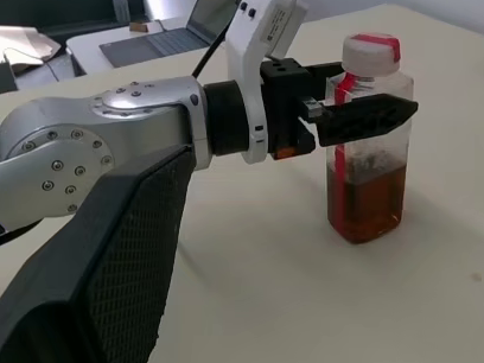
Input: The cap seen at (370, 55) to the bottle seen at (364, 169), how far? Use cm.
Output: 8cm
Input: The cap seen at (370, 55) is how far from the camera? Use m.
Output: 0.30m
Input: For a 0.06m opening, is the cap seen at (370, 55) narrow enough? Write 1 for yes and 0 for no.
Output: 1
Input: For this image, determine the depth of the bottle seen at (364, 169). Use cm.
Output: 33cm
